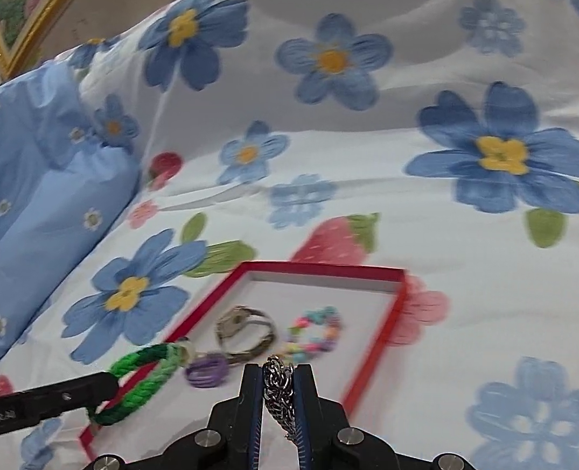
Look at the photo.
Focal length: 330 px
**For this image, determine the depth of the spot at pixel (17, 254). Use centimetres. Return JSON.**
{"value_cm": 53.0}

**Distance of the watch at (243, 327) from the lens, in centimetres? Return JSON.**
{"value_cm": 33.4}

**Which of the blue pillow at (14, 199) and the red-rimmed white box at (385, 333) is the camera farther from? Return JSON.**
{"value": "blue pillow"}

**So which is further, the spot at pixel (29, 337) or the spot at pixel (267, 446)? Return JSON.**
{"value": "spot at pixel (29, 337)"}

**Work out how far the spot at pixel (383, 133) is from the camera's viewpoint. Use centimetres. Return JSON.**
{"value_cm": 49.5}

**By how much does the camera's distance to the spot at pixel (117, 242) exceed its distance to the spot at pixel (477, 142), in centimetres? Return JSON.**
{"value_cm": 20.1}

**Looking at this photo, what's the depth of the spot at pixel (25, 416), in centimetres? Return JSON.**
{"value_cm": 10.1}

